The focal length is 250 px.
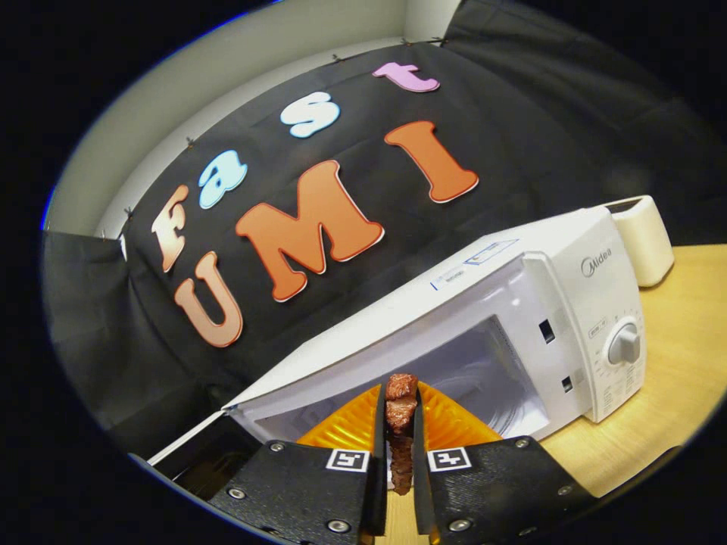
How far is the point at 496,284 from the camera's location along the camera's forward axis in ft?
0.457

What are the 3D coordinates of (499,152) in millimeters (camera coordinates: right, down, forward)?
(360, -385, 506)

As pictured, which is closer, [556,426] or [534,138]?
[556,426]

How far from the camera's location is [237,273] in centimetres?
61.7

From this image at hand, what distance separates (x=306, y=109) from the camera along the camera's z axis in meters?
0.585

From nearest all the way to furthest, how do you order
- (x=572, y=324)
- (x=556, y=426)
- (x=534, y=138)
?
(x=572, y=324)
(x=556, y=426)
(x=534, y=138)

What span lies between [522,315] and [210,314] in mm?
791

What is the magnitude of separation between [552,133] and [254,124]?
3.258 feet

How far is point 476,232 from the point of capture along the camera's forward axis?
53.3 centimetres

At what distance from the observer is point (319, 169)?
0.573 metres

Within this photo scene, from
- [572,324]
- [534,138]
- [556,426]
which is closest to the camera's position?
[572,324]

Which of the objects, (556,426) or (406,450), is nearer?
(406,450)

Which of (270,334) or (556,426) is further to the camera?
(270,334)

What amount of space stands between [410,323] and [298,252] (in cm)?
49.0

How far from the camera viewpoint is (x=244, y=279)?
614 millimetres

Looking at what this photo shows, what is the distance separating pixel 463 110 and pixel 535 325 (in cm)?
72.3

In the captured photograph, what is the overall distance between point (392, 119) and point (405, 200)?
0.975 ft

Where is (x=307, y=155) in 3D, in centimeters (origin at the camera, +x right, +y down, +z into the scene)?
(-16.4, -36.5, 58.0)

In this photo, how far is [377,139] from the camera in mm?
552

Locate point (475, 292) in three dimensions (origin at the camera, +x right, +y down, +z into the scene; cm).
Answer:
(7.1, 1.5, 14.2)

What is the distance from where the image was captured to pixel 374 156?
1.822 ft

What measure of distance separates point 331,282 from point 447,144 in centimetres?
51.5

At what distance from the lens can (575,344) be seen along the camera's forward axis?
0.372ft
